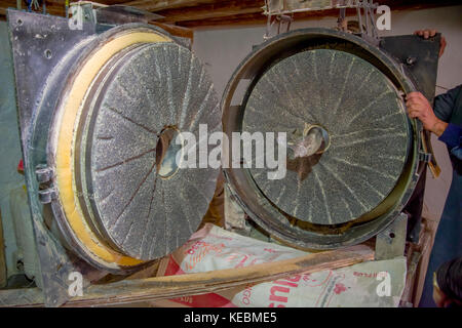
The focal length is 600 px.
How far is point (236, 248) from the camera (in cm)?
200.6
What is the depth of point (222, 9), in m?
2.726
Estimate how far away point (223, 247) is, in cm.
201.8
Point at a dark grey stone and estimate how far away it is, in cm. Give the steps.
Location: (347, 127)
Opposite edges: (310, 51), (353, 219)
Span in pixels = sqrt((353 - 310)**2 + (219 - 51)**2) = 173 px
Actual span ~ 54.2 cm
Depth = focal length * actual span / span in pixels = 600 * 54.2 / 173 = 188.0 cm
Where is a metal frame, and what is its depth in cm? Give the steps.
Location: (248, 185)
Opposite edges: (302, 29), (329, 248)
Span in pixels = sqrt((329 - 302)**2 + (248 - 29)**2) = 221 px
Actual span ~ 71.8 cm
Depth = focal length * actual span / span in pixels = 600 * 71.8 / 221 = 194.9 cm
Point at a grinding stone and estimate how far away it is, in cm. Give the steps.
Location: (133, 150)
Opposite edges: (140, 258), (160, 43)
Span in pixels = sqrt((160 - 140)**2 + (258 - 43)**2) = 216 px
Actual span ~ 57.2 cm
Depth = focal length * actual span / span in pixels = 600 * 57.2 / 216 = 158.9 cm
